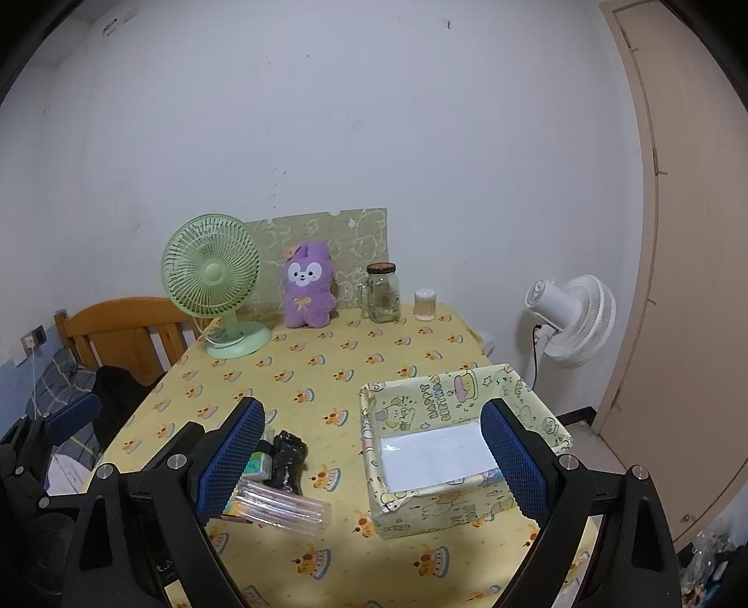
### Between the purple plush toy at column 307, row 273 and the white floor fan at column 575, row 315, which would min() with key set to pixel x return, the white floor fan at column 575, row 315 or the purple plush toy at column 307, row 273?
the purple plush toy

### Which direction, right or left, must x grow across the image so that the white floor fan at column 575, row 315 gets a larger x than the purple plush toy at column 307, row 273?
right

